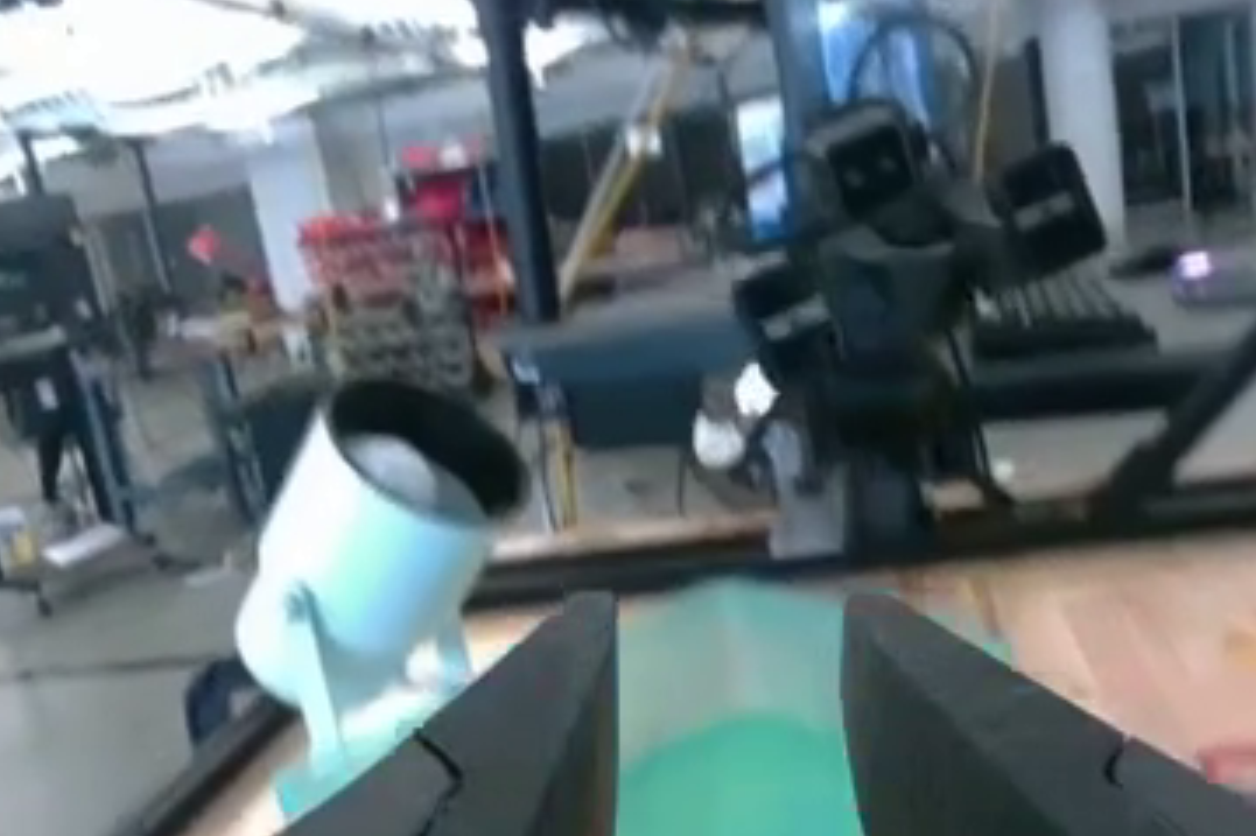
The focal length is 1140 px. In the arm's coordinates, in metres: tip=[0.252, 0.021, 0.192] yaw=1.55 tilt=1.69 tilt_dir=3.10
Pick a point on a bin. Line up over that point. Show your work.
Bin: at (722, 802)
Spot straight below the gripper: below the image
Error right in the image: about -0.005 m
Error up in the image: about 0.260 m
Image right, in the arm's axes = (cos(yaw), sin(yaw)) = (cos(1.55), sin(1.55)) = (0.021, 1.000)
Image up, in the arm's axes = (-sin(yaw), cos(yaw)) = (-1.000, 0.021)
Move = error right * image right + error up * image up = -0.005 * (0.021, 1.000) + 0.260 * (-1.000, 0.021) = (-0.260, 0.000) m
New position = tip + move = (0.252, 0.021) + (-0.260, 0.000) = (-0.008, 0.021) m
Length of the move = sqrt((-0.260)^2 + 0.000^2) = 0.260 m
Lined up already (within 0.02 m)? 0.260 >= 0.02, so no
